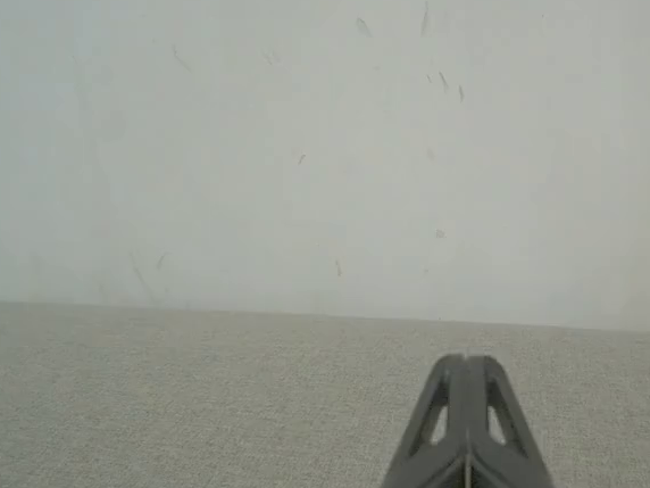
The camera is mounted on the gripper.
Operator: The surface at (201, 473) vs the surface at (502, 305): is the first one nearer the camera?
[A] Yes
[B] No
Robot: A
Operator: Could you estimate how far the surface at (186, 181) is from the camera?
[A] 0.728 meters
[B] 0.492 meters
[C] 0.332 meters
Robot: A
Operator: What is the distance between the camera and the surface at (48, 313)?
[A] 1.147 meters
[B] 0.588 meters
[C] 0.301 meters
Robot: B
